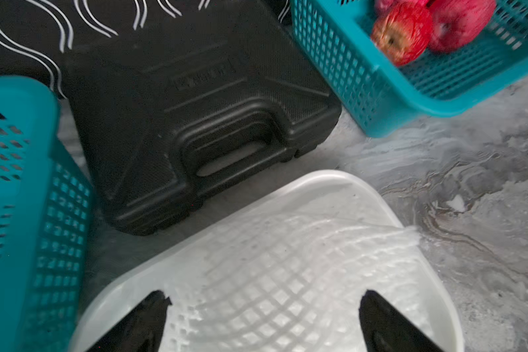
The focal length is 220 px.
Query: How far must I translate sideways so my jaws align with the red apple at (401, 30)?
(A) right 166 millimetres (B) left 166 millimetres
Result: (A)
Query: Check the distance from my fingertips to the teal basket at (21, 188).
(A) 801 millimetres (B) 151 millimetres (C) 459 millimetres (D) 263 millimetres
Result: (B)
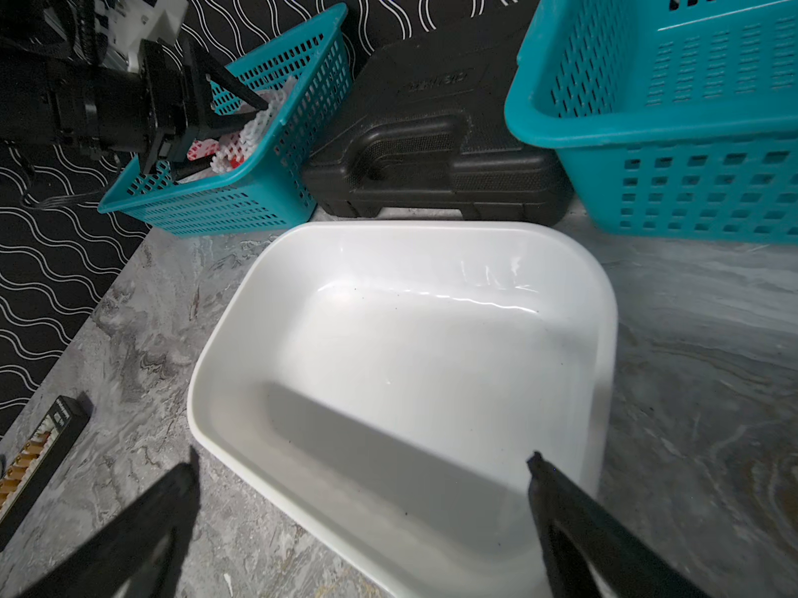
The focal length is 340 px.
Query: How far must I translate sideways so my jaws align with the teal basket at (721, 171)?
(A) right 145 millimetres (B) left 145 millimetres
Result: (A)
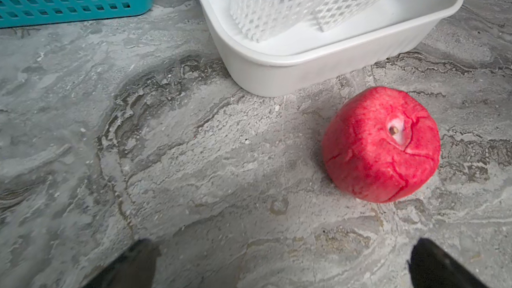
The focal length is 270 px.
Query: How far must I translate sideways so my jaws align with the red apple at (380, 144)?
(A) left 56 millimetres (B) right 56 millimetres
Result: (B)
